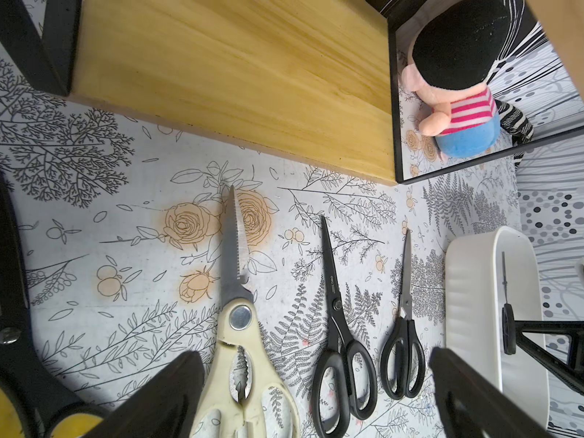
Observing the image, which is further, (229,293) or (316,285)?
(316,285)

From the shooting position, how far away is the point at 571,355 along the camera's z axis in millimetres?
245

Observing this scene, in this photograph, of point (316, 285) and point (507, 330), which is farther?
point (507, 330)

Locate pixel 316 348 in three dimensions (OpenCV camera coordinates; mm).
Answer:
(22, 104, 210)

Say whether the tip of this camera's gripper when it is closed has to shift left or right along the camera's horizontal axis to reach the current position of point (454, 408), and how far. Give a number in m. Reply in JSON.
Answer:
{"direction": "right", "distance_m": 0.045}

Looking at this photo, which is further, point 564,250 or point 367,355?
point 564,250

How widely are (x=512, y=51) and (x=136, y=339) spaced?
583mm

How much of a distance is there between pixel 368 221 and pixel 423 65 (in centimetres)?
19.5

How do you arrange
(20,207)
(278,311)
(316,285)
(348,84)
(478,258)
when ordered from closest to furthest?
(20,207)
(278,311)
(316,285)
(348,84)
(478,258)

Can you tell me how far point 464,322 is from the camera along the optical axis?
0.951ft

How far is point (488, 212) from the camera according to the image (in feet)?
1.428

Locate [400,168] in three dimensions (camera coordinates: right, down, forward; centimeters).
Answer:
(12.7, -5.5, 27.8)

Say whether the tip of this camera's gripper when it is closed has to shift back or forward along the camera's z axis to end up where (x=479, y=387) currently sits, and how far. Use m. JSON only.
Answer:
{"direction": "back", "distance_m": 0.028}

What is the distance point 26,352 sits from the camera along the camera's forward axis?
0.402 ft

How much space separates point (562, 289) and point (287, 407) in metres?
0.682

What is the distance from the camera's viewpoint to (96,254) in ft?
0.475

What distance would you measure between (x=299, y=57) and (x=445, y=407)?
0.245m

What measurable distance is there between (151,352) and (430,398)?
309 millimetres

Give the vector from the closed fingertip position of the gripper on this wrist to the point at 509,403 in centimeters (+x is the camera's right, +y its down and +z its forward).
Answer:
(5.1, -0.4, -3.3)

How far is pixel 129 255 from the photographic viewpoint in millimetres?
152

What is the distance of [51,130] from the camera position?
141mm

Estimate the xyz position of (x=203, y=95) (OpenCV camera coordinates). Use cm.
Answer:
(-5.9, -7.9, 17.4)

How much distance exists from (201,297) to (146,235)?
0.050 m

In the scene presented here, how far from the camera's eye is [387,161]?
27.1cm

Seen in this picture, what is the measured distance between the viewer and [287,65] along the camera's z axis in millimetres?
213

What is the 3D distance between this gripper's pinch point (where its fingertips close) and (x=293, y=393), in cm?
12.6

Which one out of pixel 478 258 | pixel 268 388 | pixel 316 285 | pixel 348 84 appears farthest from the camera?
pixel 478 258
